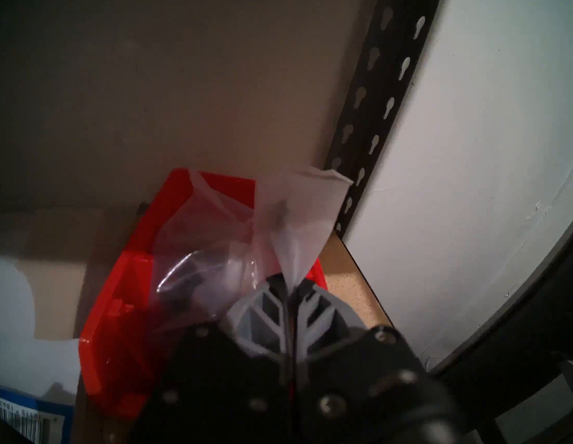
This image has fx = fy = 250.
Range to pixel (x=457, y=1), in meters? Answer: 0.205 meters.
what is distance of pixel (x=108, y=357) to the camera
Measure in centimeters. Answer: 8.9 centimeters.
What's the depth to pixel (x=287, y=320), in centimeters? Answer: 9.8 centimeters.
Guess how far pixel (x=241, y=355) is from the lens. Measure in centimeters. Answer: 7.1 centimeters.
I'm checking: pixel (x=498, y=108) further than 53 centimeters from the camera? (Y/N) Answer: N.
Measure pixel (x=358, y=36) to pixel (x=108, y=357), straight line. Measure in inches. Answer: 11.7 inches.
